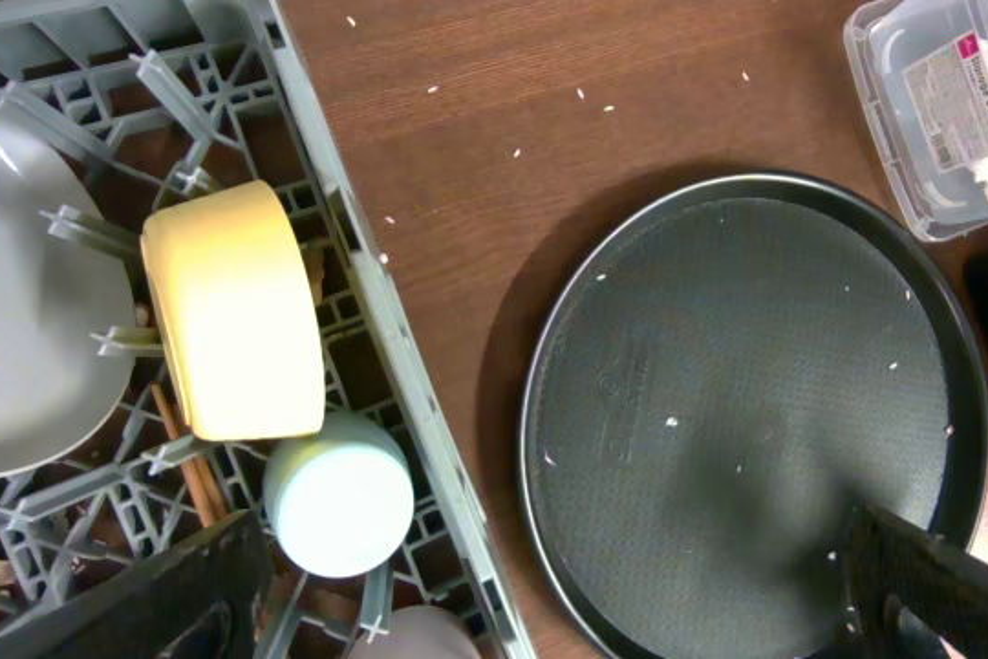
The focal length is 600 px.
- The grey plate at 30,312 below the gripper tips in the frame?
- No.
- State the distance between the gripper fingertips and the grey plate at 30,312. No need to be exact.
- I'd put it at 13in.
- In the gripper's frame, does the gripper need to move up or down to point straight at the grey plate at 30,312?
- Shift down.
